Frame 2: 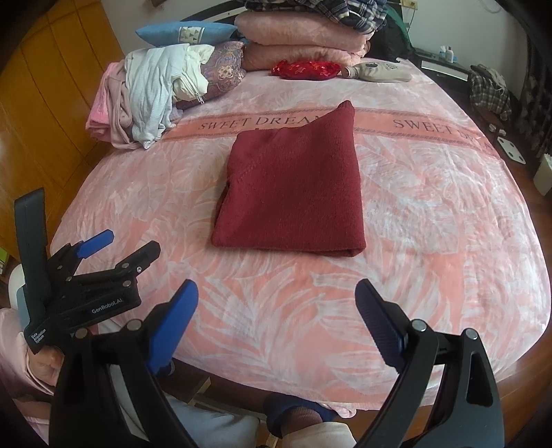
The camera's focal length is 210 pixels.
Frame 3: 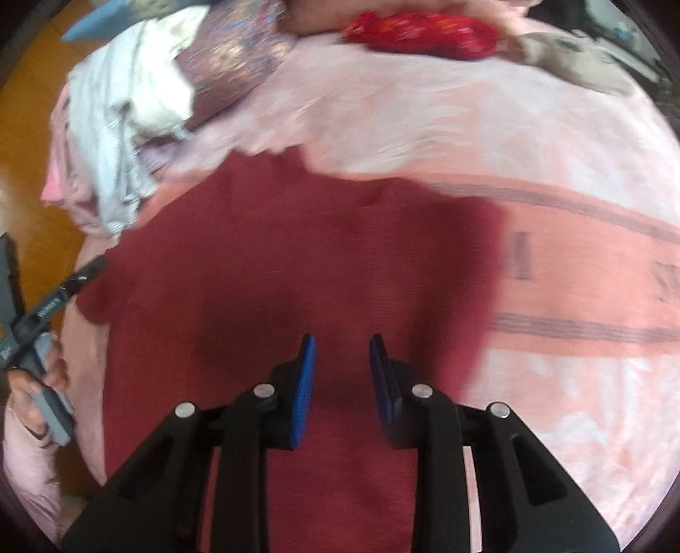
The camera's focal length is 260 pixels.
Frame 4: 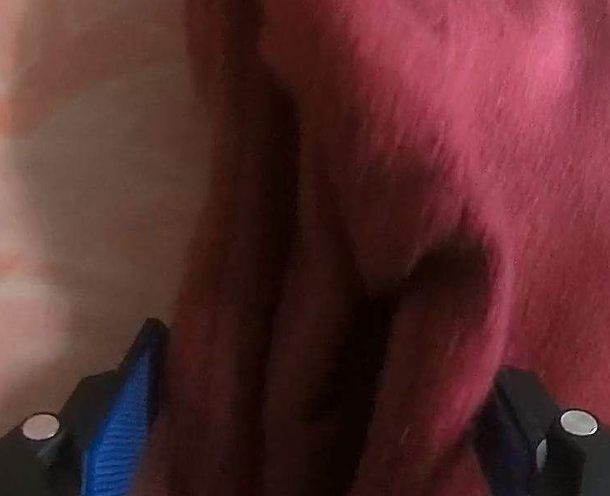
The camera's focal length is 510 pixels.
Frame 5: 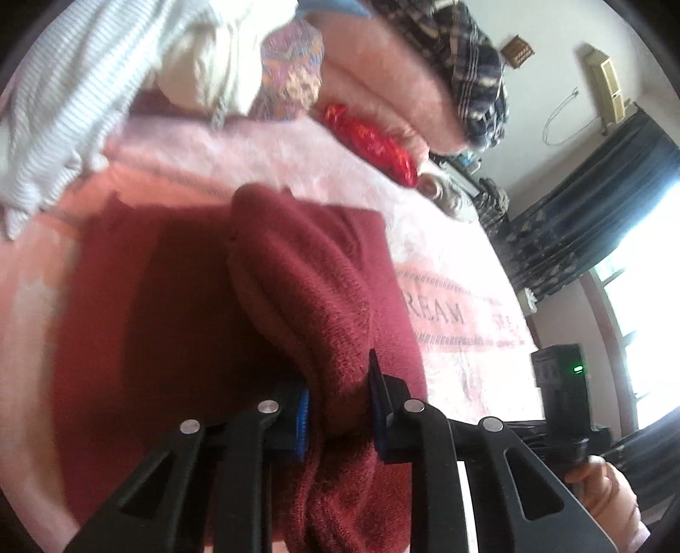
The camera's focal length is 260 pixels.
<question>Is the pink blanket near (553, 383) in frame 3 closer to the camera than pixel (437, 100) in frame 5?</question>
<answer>yes</answer>
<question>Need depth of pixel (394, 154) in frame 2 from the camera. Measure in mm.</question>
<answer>~382mm</answer>
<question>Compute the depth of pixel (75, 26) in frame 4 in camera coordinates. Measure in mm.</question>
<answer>~149mm</answer>
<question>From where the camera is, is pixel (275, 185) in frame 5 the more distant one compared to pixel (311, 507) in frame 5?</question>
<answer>yes</answer>
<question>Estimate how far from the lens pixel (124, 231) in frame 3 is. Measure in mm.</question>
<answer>~350mm</answer>
